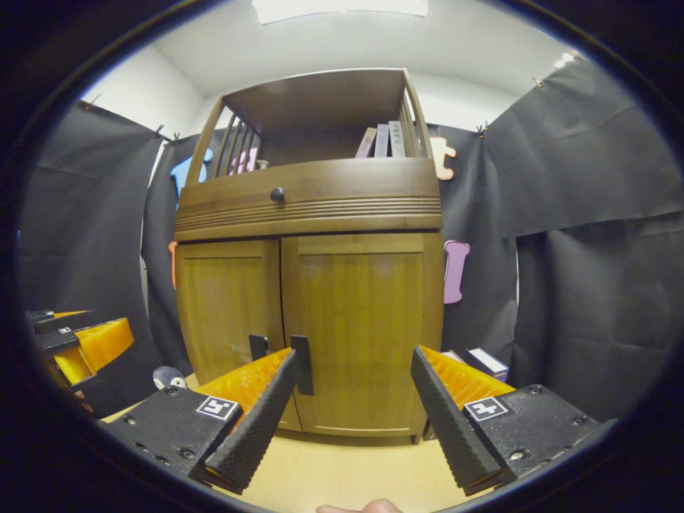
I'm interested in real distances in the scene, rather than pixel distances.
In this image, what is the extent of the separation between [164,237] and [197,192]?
0.727 m

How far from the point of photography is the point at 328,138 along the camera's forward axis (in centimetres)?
79.6

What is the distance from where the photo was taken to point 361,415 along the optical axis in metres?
0.358

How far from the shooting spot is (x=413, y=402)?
0.341 meters

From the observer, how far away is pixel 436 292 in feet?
1.127

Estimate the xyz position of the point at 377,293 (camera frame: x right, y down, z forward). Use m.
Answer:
(0.058, 0.068, 0.360)

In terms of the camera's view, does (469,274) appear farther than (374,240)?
Yes

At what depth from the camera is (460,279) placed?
96.0 centimetres

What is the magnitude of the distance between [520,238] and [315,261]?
1026 millimetres

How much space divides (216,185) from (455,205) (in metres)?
1.001

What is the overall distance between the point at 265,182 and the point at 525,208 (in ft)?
3.253

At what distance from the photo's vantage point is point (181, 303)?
1.356 ft

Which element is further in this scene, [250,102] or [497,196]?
[497,196]

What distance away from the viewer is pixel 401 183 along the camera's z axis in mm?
370

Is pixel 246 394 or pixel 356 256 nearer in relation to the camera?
pixel 246 394

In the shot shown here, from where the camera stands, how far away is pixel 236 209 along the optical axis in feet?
1.333

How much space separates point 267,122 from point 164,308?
1.058 m

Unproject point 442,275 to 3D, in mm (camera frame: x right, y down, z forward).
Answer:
(163, 34, 344)

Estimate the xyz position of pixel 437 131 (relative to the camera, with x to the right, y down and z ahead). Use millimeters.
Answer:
(539, -826, 1054)

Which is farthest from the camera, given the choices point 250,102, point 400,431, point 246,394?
point 250,102

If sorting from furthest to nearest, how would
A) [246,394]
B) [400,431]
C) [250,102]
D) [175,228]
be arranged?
[250,102]
[175,228]
[400,431]
[246,394]

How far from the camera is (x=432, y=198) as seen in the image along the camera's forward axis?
0.358 metres

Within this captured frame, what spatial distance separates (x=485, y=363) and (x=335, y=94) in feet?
3.170
